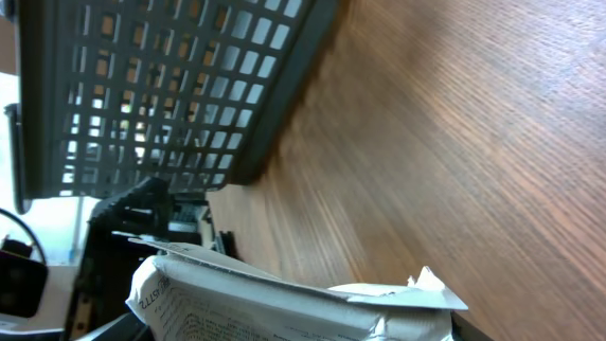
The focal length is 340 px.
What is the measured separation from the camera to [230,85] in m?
0.38

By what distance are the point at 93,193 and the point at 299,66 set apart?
11.16 inches

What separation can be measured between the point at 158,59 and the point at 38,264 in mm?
201

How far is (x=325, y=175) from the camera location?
1.168ft

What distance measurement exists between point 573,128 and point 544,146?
0.052 feet

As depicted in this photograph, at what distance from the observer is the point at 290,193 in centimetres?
40.8

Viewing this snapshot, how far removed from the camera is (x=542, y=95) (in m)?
0.20

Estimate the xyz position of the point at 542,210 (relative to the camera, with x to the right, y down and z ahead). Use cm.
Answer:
(13.1, 2.2, 18.9)

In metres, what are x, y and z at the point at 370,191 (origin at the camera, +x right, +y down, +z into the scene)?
(0.058, 0.018, 0.300)

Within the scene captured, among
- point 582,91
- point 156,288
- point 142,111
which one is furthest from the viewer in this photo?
point 142,111

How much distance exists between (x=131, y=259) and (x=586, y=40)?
1.138 feet

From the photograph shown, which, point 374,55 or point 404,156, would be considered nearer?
point 404,156

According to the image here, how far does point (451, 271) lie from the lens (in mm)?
228

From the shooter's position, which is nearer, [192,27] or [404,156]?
[404,156]

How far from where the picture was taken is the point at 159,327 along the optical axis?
0.246 feet

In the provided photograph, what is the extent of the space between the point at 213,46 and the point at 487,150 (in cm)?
27.1

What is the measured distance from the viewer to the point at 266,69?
387 millimetres

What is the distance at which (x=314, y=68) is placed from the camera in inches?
15.66

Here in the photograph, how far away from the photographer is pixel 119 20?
28.9cm

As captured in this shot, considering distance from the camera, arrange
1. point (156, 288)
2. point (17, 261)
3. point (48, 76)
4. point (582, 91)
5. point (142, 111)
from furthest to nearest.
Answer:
1. point (142, 111)
2. point (48, 76)
3. point (17, 261)
4. point (582, 91)
5. point (156, 288)

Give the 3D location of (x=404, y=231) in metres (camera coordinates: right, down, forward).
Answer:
(0.078, 0.047, 0.265)

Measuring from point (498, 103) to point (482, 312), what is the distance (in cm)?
13.0

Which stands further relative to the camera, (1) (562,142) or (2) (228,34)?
(2) (228,34)
